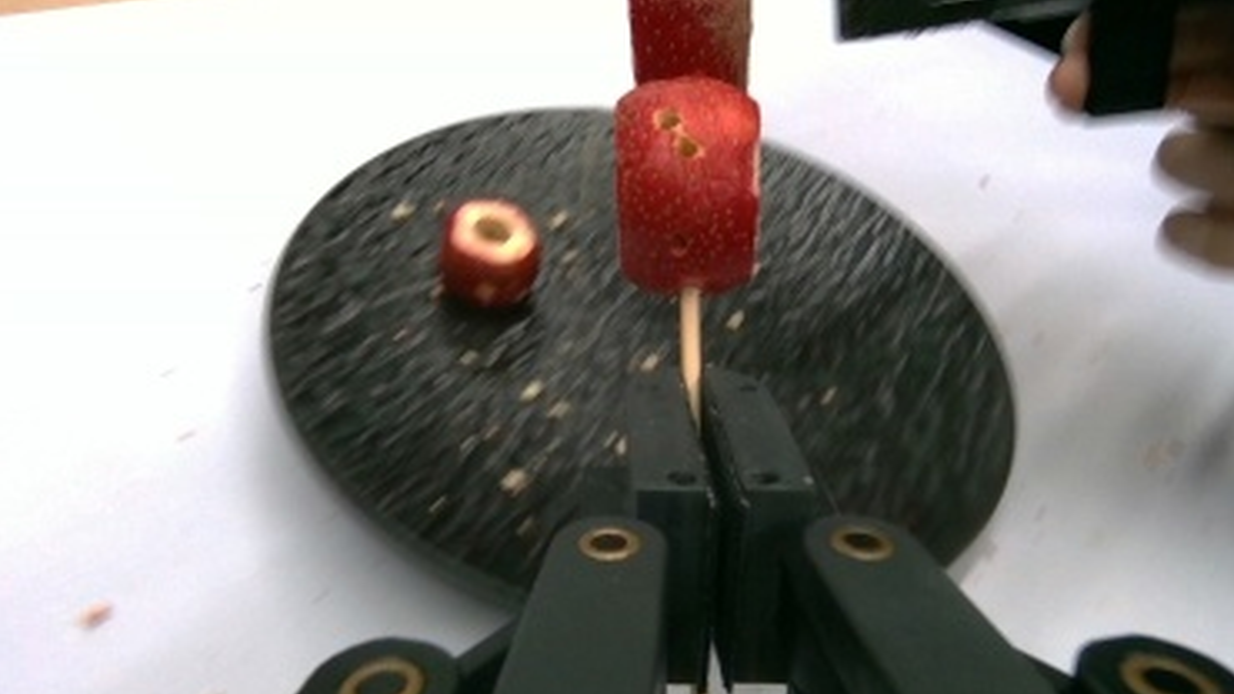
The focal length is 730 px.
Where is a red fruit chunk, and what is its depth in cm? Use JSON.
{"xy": [685, 118], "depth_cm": 8.2}
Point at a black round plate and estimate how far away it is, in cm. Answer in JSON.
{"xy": [455, 402], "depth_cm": 18.5}
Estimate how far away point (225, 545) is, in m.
0.16
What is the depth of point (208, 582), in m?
0.16
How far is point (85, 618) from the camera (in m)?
0.15
